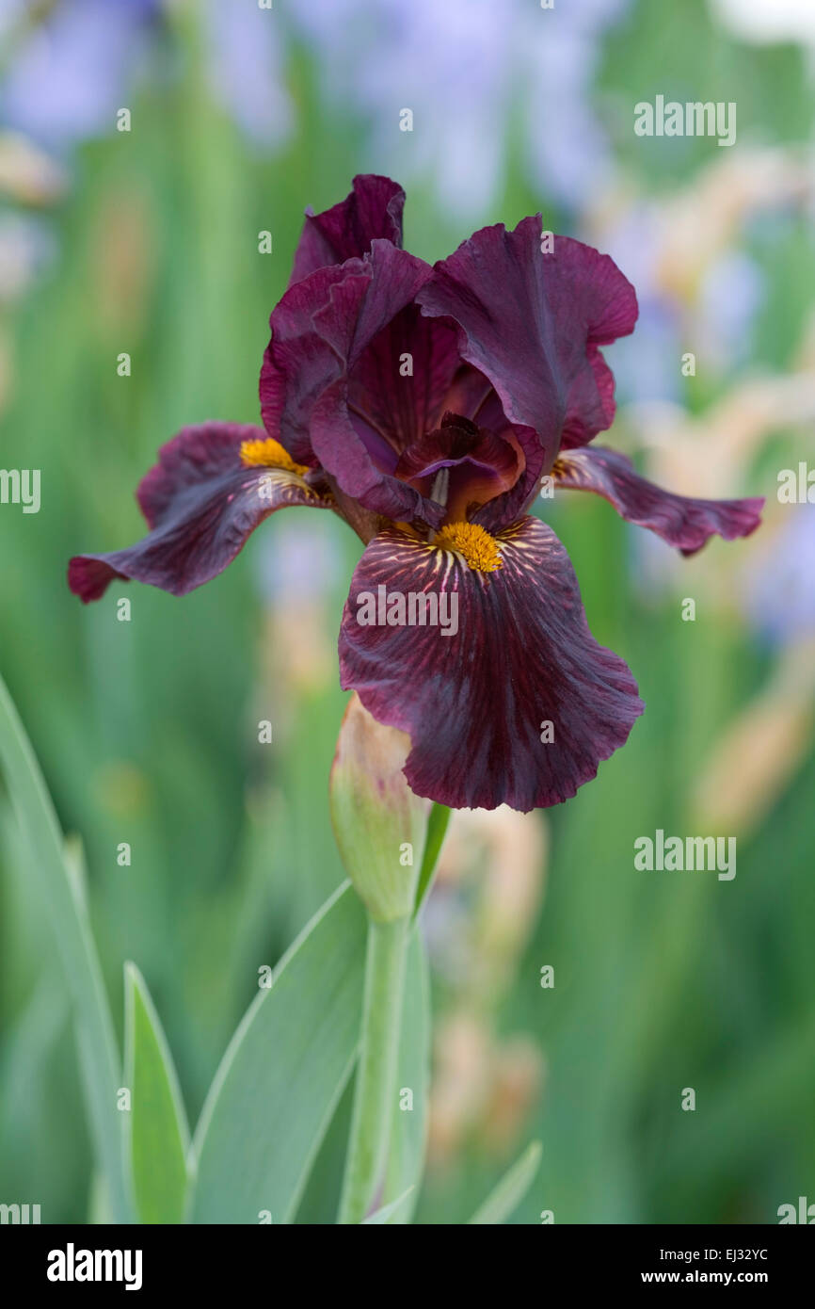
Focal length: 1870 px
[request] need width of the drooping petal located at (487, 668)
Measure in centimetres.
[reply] 5.6 centimetres
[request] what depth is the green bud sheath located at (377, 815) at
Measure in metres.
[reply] Its depth is about 0.347 metres.
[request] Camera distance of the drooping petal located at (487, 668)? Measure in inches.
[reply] Roughly 13.1 inches.
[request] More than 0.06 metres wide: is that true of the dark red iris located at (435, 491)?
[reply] yes
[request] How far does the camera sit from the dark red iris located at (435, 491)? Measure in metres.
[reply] 0.362 metres, roughly.
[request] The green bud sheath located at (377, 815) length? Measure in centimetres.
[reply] It's about 4.2 centimetres long.
